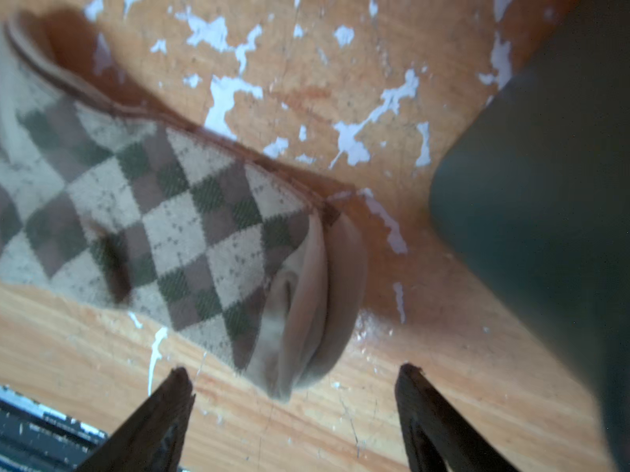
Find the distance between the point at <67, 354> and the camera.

13.7 centimetres

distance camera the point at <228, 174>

10.0 centimetres

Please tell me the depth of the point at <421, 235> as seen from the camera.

11.1 centimetres

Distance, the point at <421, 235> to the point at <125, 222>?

12.3 centimetres

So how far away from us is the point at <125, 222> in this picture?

10.5 centimetres

